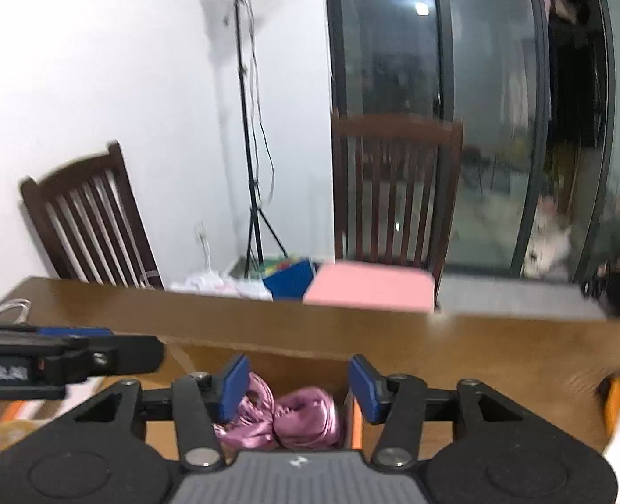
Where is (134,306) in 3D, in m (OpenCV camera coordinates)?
(-0.282, 0.082, 0.464)

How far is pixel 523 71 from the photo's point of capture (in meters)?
1.301

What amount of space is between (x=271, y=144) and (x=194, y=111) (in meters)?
0.445

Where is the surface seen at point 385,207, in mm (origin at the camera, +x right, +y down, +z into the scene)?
(265, -160, 1120)

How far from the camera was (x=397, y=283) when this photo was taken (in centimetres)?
94.4

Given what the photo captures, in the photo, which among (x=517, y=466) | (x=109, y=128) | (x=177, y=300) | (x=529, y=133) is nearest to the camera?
(x=517, y=466)

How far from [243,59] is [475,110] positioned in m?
1.231

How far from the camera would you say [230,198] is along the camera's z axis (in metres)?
1.834

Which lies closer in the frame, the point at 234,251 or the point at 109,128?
the point at 109,128

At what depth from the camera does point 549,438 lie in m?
0.046

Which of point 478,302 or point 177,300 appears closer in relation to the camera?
point 177,300

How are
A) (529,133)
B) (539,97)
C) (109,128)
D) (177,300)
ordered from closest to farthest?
(177,300)
(109,128)
(539,97)
(529,133)

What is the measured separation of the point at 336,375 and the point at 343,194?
32.58 inches

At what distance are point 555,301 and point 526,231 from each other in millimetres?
466

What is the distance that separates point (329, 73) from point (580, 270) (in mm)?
2019

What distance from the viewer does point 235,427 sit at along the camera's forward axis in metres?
0.244

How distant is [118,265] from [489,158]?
1867 mm

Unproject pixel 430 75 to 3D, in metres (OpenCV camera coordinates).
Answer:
(0.640, -0.952, 1.468)

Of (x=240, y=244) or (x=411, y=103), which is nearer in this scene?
(x=411, y=103)

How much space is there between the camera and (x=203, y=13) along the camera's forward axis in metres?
1.290

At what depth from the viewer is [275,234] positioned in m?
1.754

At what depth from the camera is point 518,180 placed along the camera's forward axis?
5.266 feet

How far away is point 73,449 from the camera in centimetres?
4.2
